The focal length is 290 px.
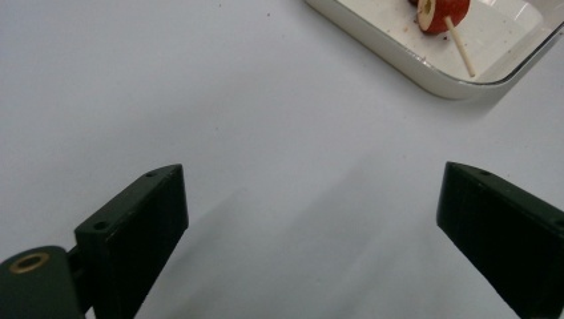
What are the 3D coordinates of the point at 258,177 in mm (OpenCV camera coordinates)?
(-11, 8, 129)

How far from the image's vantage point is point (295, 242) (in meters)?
0.117

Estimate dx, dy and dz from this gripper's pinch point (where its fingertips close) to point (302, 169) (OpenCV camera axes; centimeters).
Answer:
(0.0, -0.3, 2.0)

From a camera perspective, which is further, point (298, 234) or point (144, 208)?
point (298, 234)

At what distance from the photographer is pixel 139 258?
2.64 inches

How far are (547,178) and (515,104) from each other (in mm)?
47

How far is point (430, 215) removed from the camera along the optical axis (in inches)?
4.99

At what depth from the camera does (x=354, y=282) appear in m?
0.111

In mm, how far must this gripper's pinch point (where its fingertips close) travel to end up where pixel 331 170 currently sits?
25

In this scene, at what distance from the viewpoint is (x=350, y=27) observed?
0.566 ft

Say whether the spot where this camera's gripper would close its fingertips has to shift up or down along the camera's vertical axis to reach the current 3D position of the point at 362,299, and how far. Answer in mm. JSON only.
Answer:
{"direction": "down", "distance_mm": 45}

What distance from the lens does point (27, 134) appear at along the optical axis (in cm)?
13.1

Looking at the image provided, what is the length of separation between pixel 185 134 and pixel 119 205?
75 mm

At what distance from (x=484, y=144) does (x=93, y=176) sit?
0.619 feet

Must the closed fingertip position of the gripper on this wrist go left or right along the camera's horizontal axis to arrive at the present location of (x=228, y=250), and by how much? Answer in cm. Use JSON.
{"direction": "left", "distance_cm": 3.1}

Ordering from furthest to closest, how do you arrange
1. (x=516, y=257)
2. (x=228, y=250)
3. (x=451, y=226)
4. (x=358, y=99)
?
(x=358, y=99) → (x=228, y=250) → (x=451, y=226) → (x=516, y=257)

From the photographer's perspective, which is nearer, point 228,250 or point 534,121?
point 228,250

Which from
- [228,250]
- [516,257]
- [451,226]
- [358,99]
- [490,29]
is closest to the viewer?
[516,257]

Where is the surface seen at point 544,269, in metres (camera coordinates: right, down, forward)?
(0.055, 0.023, 0.060)

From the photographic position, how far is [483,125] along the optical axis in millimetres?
155

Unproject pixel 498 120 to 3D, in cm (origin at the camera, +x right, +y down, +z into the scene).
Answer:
(11.8, -2.2, 15.7)

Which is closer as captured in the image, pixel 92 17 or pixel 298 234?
pixel 298 234

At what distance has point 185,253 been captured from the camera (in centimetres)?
11.2

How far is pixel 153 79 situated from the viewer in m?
0.153

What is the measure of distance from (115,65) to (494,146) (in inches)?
8.08

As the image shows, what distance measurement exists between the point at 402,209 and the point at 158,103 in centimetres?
12.7

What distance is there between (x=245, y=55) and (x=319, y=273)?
0.404 ft
